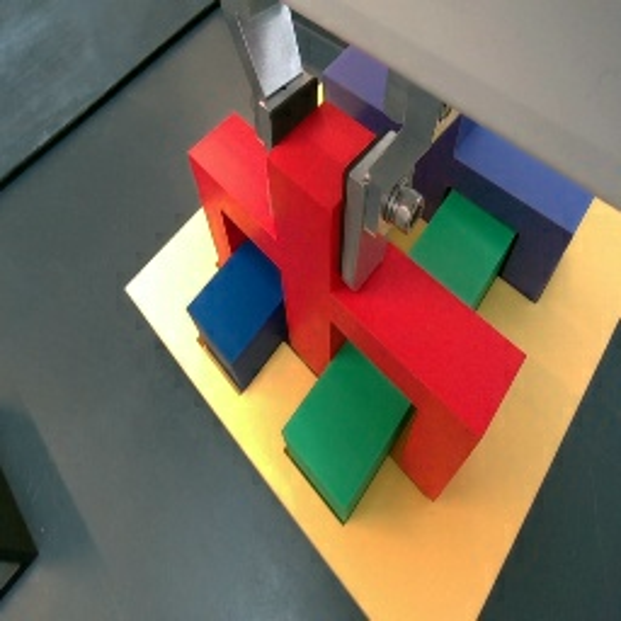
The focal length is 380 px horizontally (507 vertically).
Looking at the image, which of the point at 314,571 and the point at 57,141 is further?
the point at 57,141

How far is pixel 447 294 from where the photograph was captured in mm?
149

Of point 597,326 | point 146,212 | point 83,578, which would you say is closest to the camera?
point 597,326

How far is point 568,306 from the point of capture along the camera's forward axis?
0.206 meters

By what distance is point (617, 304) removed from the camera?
0.664ft

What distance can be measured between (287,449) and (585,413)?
7.52 inches

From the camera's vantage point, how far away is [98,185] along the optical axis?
1.186 feet

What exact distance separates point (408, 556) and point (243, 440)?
3.50 inches

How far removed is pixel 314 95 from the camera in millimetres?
142

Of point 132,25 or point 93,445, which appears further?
point 132,25

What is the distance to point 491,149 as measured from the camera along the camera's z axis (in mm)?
198

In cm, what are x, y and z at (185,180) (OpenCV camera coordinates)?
(-11.0, -9.0, 35.1)

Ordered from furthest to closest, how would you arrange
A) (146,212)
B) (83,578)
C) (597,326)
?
(146,212), (83,578), (597,326)

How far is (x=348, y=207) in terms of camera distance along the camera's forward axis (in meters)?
0.127

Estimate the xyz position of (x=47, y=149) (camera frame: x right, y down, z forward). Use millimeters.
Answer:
(-267, -126, 391)

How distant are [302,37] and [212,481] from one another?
14.14 inches

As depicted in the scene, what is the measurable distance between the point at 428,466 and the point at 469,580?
4.0cm

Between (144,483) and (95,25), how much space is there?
0.368 meters

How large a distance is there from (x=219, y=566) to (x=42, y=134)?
36.4 cm

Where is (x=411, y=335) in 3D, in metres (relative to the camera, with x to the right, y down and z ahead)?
(0.041, 0.007, 0.143)

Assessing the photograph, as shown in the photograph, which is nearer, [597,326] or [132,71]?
[597,326]

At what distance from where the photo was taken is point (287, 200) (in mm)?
141

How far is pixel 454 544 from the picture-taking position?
0.550ft
